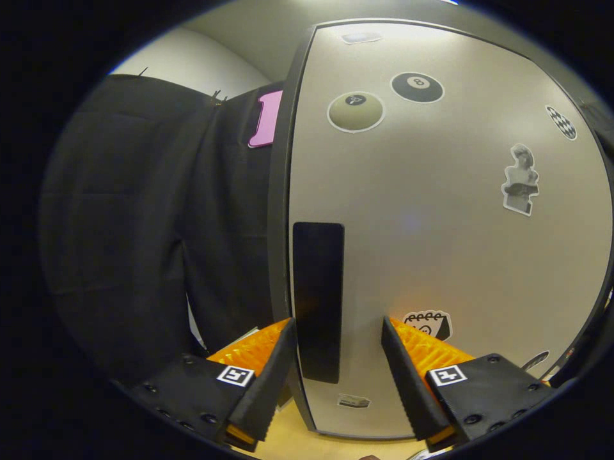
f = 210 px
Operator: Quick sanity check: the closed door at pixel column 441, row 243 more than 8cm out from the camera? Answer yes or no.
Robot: Yes.
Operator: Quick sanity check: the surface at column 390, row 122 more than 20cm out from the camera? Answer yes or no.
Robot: No.
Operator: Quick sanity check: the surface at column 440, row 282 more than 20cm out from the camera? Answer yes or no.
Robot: No.
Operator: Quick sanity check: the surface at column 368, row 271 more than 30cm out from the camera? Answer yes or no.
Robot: No.
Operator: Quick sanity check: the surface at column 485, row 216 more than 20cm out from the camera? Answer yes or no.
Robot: No.
